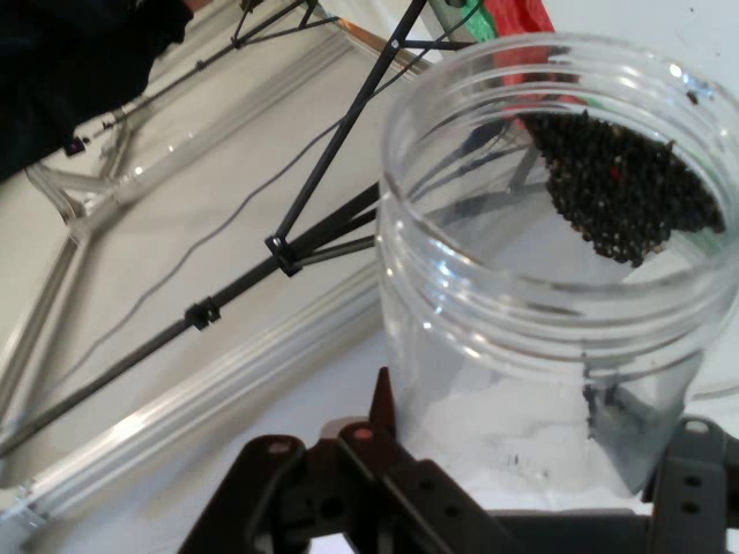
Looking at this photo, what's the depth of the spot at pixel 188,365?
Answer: 4.9 ft
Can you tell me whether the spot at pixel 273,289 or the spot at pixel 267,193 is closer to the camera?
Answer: the spot at pixel 273,289
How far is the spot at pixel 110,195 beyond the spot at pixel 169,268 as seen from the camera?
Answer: 2.8 ft
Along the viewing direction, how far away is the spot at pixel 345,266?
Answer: 4.2 ft
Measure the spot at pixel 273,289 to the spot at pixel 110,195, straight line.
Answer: 5.6 ft
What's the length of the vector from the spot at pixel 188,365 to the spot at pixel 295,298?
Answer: 1.0 ft
